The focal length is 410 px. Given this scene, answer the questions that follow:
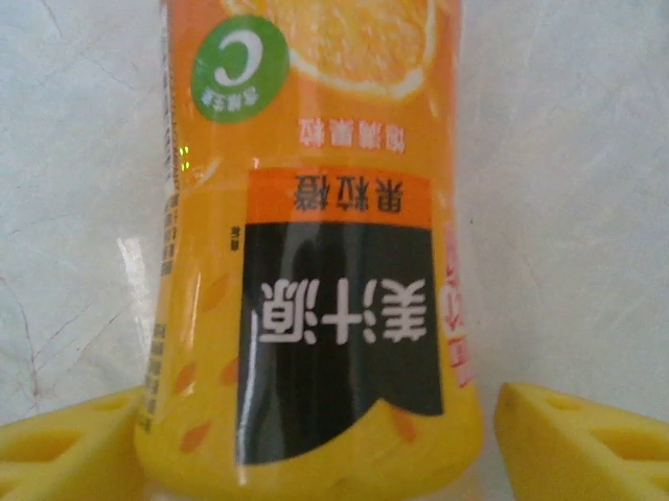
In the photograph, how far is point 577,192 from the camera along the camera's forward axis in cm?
11.2

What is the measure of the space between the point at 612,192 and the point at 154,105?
0.132 meters

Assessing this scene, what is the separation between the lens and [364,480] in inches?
2.12

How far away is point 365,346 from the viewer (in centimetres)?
5.7

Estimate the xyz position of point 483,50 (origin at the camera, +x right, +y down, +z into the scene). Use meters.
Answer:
(0.044, -0.058, 0.116)

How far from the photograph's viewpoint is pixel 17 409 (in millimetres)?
116

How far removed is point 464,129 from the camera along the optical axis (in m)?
0.115

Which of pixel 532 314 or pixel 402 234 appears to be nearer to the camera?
pixel 402 234

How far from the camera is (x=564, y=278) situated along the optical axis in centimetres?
11.0

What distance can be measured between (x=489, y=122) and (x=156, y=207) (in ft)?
0.320

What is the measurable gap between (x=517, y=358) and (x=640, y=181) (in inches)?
2.32

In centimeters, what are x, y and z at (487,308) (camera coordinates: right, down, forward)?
(4.3, 1.5, 11.1)

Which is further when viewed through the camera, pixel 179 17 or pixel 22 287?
pixel 22 287

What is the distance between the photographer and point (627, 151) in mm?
112

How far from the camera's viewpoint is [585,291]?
0.359 ft

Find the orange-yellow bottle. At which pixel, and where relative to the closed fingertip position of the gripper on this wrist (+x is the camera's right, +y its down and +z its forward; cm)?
[315,209], offset (-0.4, -4.1, -3.6)
